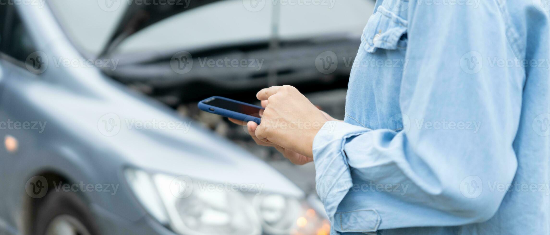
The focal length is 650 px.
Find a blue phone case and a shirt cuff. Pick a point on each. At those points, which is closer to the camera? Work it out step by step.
Blue phone case: pixel (229, 112), depth: about 106.8 cm
Shirt cuff: pixel (334, 167), depth: about 82.3 cm
Compare the depths: 82.3 < 106.8
Closer: shirt cuff
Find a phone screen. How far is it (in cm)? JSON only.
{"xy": [234, 106], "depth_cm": 110.3}
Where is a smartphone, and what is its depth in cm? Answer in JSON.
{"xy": [231, 108], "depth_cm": 109.1}
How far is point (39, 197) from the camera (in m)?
1.558
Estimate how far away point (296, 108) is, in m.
0.903
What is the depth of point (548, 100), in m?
0.802
